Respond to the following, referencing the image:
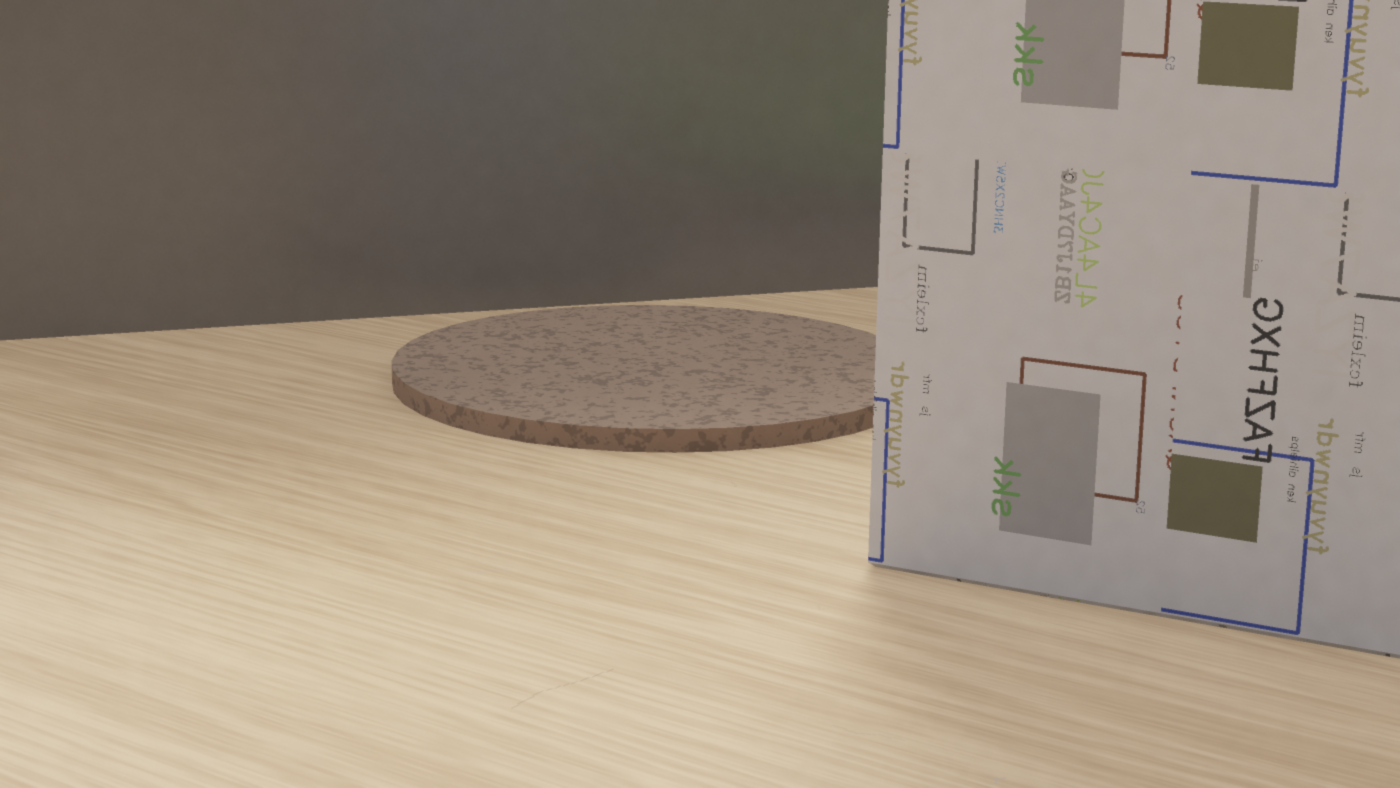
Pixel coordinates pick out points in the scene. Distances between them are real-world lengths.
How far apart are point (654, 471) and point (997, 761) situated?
12.1 cm

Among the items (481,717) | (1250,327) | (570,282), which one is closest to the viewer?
(481,717)

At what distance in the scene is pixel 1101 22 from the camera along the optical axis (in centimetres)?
29.5

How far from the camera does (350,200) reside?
0.47 meters

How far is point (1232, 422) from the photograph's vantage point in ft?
0.98

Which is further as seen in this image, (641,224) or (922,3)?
(641,224)

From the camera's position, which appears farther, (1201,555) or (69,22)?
(69,22)

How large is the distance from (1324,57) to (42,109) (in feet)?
0.85

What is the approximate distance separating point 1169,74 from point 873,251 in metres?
0.22

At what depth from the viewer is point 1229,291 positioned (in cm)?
29.5

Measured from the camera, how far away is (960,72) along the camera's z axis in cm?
30.5

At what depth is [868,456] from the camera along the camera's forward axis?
1.256 ft

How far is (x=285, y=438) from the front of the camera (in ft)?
1.27

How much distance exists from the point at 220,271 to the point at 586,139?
0.261 ft

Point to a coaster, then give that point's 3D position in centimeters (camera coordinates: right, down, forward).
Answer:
(643, 378), at (-1.0, -0.3, 41.5)

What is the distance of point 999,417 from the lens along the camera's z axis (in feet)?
1.03

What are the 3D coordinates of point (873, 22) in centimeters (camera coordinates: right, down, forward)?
(3.7, -7.9, 50.2)

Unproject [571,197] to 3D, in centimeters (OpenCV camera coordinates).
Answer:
(-2.7, -4.1, 48.7)
